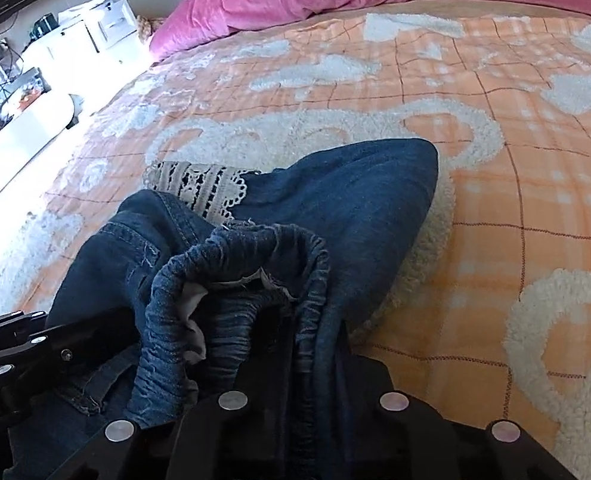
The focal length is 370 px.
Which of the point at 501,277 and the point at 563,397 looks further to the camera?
the point at 501,277

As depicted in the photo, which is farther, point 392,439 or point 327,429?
point 327,429

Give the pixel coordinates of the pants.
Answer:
(363, 204)

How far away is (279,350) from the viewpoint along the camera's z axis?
9.7 cm

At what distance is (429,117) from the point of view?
0.877ft

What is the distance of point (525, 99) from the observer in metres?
0.244

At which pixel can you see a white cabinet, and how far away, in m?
(16, 145), 1.093 m

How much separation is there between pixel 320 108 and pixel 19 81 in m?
1.532

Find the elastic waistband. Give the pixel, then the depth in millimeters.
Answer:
(254,277), 111 millimeters

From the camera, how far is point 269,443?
66 millimetres

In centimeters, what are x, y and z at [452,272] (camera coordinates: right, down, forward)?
(7.5, 1.6, 16.5)

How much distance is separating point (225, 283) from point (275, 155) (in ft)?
0.691

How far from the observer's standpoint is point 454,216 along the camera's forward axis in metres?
0.190

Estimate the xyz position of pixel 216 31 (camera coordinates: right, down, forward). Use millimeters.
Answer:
(-209, -539, 827)

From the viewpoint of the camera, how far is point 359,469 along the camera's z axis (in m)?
0.062

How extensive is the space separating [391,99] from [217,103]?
24.1 centimetres

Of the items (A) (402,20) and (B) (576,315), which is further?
(A) (402,20)

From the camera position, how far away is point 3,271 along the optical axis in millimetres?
356

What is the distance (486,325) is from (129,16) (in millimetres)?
1925

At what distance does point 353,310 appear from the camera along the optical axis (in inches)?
4.48
